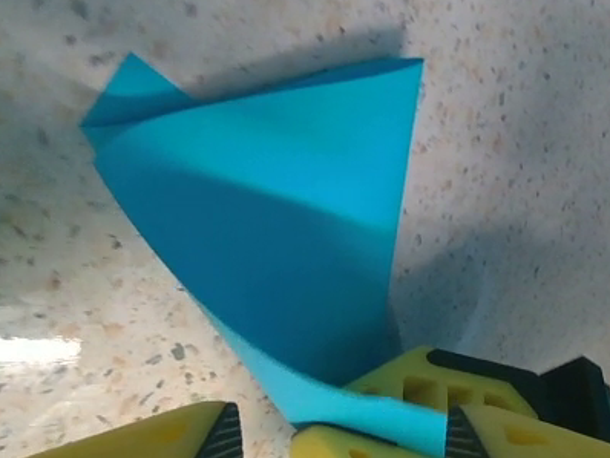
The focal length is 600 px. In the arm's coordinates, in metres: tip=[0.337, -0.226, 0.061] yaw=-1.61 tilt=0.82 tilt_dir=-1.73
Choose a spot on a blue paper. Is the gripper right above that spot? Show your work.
Blue paper: pixel (265, 193)
Spot straight below the gripper: (169, 290)
Error right in the picture ≈ 0.024 m
Error up in the picture ≈ 0.014 m
Picture right, in the arm's axes = (cos(yaw), sin(yaw)) = (cos(-1.61), sin(-1.61)) = (-0.039, -0.999)
Picture up, in the arm's axes = (-sin(yaw), cos(yaw)) = (0.999, -0.039)
Move = error right · picture right + error up · picture up = 0.024 · (-0.039, -0.999) + 0.014 · (0.999, -0.039) = (0.013, -0.025) m
Target = tip + move = (0.337, -0.226) + (0.013, -0.025) = (0.350, -0.251) m
Distance to move = √(0.013² + (-0.025)²) = 0.028 m
Lined up (within 0.02 m)? 0.028 ≥ 0.02, so no
